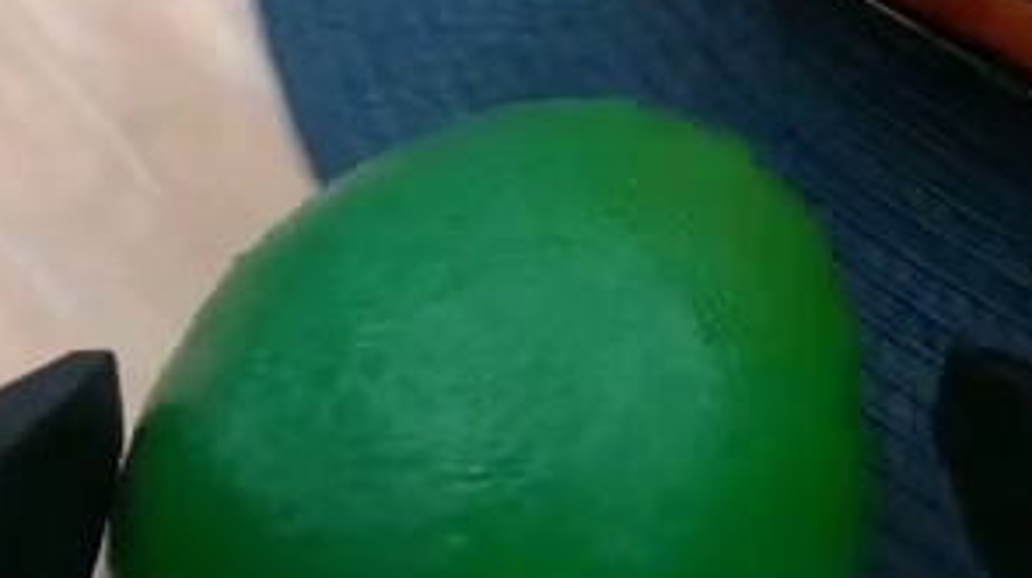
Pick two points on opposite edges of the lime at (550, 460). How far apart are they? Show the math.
Actual span ~ 6.3 cm
Opposite edges: (127, 460), (865, 460)
Apparent span = 865 - 127 = 738 px
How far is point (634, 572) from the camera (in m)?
0.082
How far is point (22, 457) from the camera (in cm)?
8.5
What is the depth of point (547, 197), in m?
0.096
